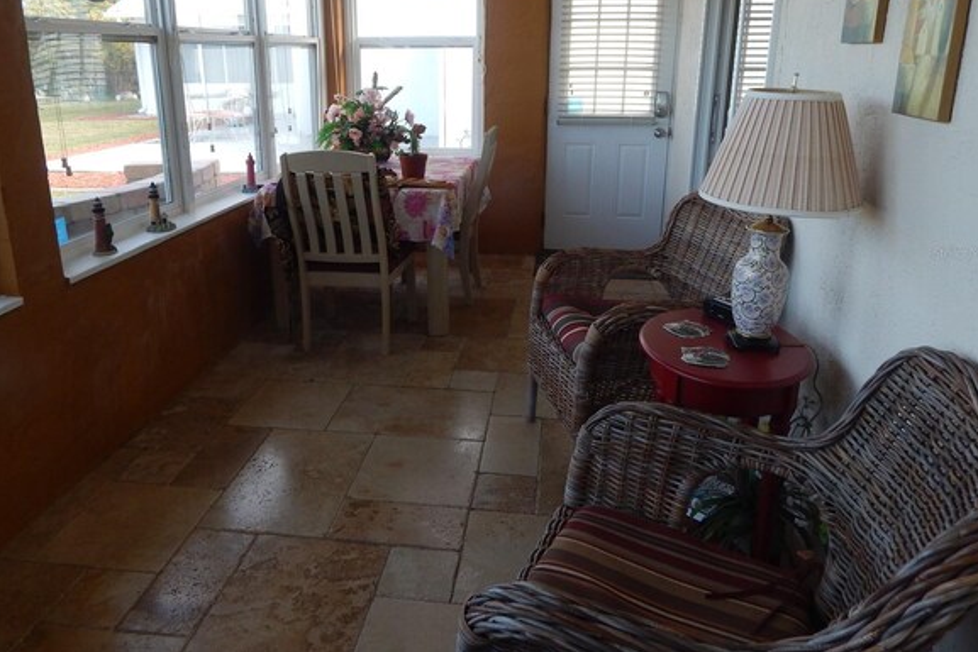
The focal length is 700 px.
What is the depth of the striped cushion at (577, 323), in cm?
235.9
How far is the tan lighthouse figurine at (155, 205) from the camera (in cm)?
272.9
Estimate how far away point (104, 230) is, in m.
2.381
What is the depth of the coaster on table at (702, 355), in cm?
162.9
